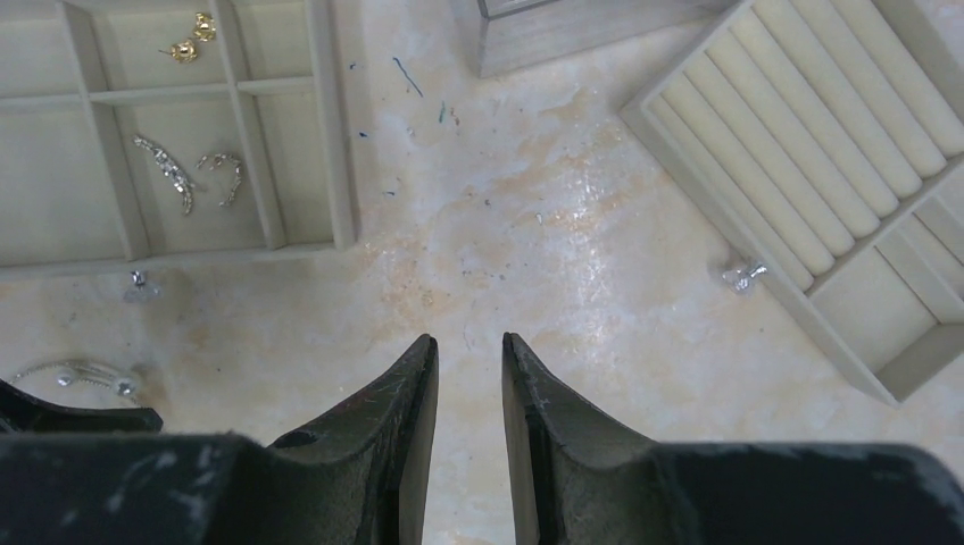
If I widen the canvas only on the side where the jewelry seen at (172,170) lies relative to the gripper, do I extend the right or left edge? left
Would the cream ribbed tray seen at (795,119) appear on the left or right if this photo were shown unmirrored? right
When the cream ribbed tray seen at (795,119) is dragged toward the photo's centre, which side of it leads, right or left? left
